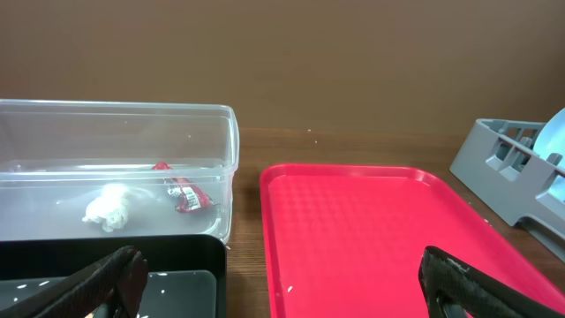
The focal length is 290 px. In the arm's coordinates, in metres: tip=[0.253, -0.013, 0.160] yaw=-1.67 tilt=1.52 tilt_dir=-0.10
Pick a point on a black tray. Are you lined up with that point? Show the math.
Black tray: pixel (181, 255)
Spot straight below the gripper: below the image
Offset right in the image: about -0.084 m
Offset up in the image: about 0.131 m
Image right, in the arm's axes = (cos(yaw), sin(yaw)) = (cos(-1.67), sin(-1.67)) = (-0.099, -0.995)
Image up, in the arm's axes = (-sin(yaw), cos(yaw)) = (0.995, -0.099)
Move = offset right * image right + offset up * image up = -0.084 * (-0.099, -0.995) + 0.131 * (0.995, -0.099) = (0.139, 0.071) m
Goal = tip + move = (0.253, -0.013) + (0.139, 0.071) = (0.392, 0.058) m
Distance to move = sqrt(0.139^2 + 0.071^2) = 0.156 m
Lined up (within 0.02 m)? 0.156 >= 0.02, so no
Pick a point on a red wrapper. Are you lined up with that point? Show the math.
Red wrapper: pixel (195, 200)
Spot straight below the gripper: below the image
Offset right in the image: about -0.081 m
Offset up in the image: about 0.176 m
Image right, in the arm's axes = (cos(yaw), sin(yaw)) = (cos(-1.67), sin(-1.67)) = (-0.099, -0.995)
Image up, in the arm's axes = (-sin(yaw), cos(yaw)) = (0.995, -0.099)
Move = offset right * image right + offset up * image up = -0.081 * (-0.099, -0.995) + 0.176 * (0.995, -0.099) = (0.183, 0.063) m
Goal = tip + move = (0.253, -0.013) + (0.183, 0.063) = (0.436, 0.050) m
Distance to move = sqrt(0.183^2 + 0.063^2) = 0.194 m
Lined up (within 0.02 m)? 0.194 >= 0.02, so no
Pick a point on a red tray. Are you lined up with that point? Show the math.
Red tray: pixel (354, 216)
Spot straight below the gripper: below the image
Offset right in the image: about 0.112 m
Offset up in the image: about 0.231 m
Image right, in the arm's axes = (cos(yaw), sin(yaw)) = (cos(-1.67), sin(-1.67)) = (-0.099, -0.995)
Image up, in the arm's axes = (-sin(yaw), cos(yaw)) = (0.995, -0.099)
Move = offset right * image right + offset up * image up = 0.112 * (-0.099, -0.995) + 0.231 * (0.995, -0.099) = (0.219, -0.134) m
Goal = tip + move = (0.253, -0.013) + (0.219, -0.134) = (0.472, -0.147) m
Distance to move = sqrt(0.219^2 + (-0.134)^2) = 0.257 m
Lined up (within 0.02 m)? 0.257 >= 0.02, so no
